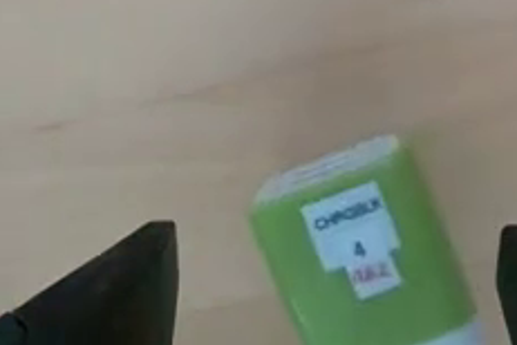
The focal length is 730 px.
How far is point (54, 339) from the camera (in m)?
0.069
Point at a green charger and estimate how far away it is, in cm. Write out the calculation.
Position in the image: (350, 234)
Opposite edges: (296, 325), (455, 260)
Size in pixels = √((455 - 296)² + (325 - 260)²) = 172 px
Actual size ≈ 3.0 cm
Depth = focal length · actual size / size in pixels = 730 · 3.0 / 172 = 12.7 cm
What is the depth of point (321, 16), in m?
0.150
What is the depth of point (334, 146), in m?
0.153
